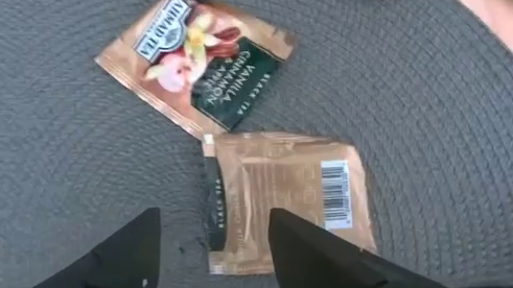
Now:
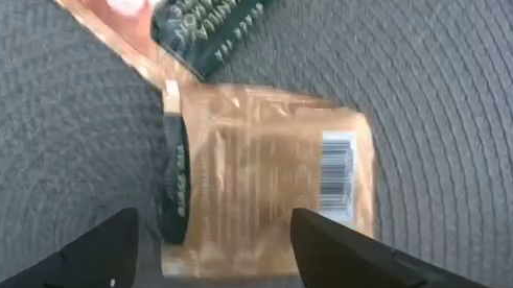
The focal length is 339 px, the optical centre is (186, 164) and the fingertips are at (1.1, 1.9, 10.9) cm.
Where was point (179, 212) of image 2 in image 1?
[220, 226]
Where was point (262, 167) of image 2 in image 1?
[278, 190]
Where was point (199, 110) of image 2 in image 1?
[228, 153]
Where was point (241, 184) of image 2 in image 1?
[264, 203]
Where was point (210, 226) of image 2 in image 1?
[243, 236]
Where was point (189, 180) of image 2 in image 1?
[225, 203]
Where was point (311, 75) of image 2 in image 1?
[312, 119]
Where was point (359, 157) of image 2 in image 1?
[353, 178]
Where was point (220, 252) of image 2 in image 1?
[252, 254]
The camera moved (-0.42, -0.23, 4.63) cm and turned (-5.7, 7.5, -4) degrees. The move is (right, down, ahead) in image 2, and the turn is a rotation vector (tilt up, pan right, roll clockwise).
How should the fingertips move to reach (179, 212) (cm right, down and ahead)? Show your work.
Match in image 1: (220, 226)
Lens distortion: small
With the camera's turn undone = (220, 226) rotated by (5.7, -7.5, 4) degrees = (172, 192)
Shift in y = 192 − 212 = -20 px
Pixels from centre = 192 − 164 = 28 px
Depth = (focal length × move down − pixels from centre × move ahead) ÷ shift = (339 × (-0.23) − 28 × 4.63) ÷ (-20) = (-77.97 − 129.64) ÷ (-20) = -207.61 ÷ (-20) = 10.4 cm
Right of the camera = (x − centre x) × depth ÷ focal length = (179 − 186) × 10.4 ÷ 339 = -0.2 cm
Down from the camera = (y − centre y) × depth ÷ focal length = (212 − 164) × 10.4 ÷ 339 = 1.5 cm
From the fingertips = (right, down, depth) − fingertips = (-0.2, 1.5, 10.4) − (1.1, 1.9, 10.9) = (-1.3, -0.4, -0.5) cm
Between the fingers? yes
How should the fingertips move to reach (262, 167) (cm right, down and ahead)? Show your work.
Match in image 1: (278, 190)
Lens distortion: small
With the camera's turn undone = (278, 190) rotated by (5.7, -7.5, 4) degrees = (231, 161)
Shift in x = 231 − 262 = -31 px
Pixels from centre = 231 − 186 = 45 px
Depth = (focal length × move right − pixels from centre × move ahead) ÷ shift = (339 × (-0.42) − 45 × 4.63) ÷ (-31) = (-142.38 − 208.35) ÷ (-31) = -350.73 ÷ (-31) = 11.3 cm
Right of the camera = (x − centre x) × depth ÷ focal length = (262 − 186) × 11.3 ÷ 339 = 2.5 cm
Down from the camera = (y − centre y) × depth ÷ focal length = (167 − 164) × 11.3 ÷ 339 = 0.1 cm
From the fingertips = (right, down, depth) − fingertips = (2.5, 0.1, 11.3) − (1.1, 1.9, 10.9) = (1.4, -1.8, 0.4) cm
Between the fingers? maybe
